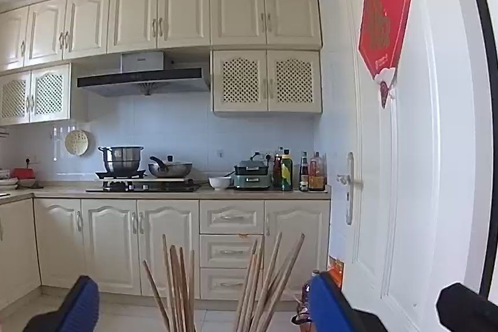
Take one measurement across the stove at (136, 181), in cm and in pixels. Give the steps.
Actual span ≈ 66.4 cm
Endpoints: (102, 181), (193, 181)
Apparent span = 193 - 102 = 91 px
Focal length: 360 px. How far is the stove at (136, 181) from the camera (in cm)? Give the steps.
Depth = focal length · actual span / apparent span = 360 · 66.4 / 91 = 262.7 cm
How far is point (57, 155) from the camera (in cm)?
288.5
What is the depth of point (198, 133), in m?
2.686
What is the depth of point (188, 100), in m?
2.664
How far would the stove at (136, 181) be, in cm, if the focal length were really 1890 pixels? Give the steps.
Depth = focal length · actual span / apparent span = 1890 · 66.4 / 91 = 1379.1 cm
